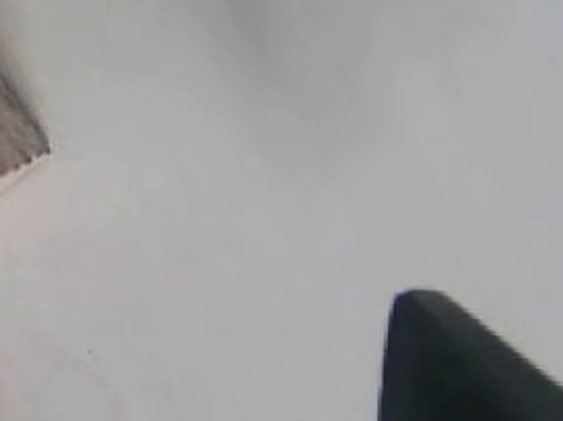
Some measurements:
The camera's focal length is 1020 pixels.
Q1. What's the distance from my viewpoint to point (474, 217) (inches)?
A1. approx. 6.2 inches

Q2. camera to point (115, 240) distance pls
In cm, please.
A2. approx. 16.4 centimeters

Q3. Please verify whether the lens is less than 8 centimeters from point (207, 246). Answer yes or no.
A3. no

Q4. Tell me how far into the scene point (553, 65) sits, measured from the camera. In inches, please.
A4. approx. 6.0 inches

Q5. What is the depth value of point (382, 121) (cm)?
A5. approx. 15.6 centimeters

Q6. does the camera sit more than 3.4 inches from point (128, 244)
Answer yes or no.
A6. yes

